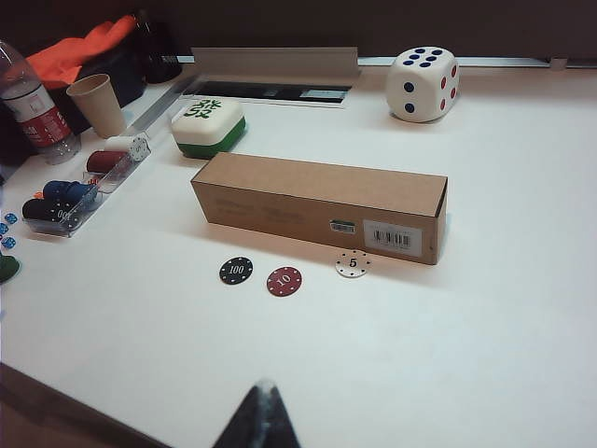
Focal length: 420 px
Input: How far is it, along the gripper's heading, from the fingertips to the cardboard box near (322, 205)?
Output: 33.0 cm
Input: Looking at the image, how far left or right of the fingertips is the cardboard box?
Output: right by 2.2 cm
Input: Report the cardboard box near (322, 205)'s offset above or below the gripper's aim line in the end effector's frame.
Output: down by 13.7 cm
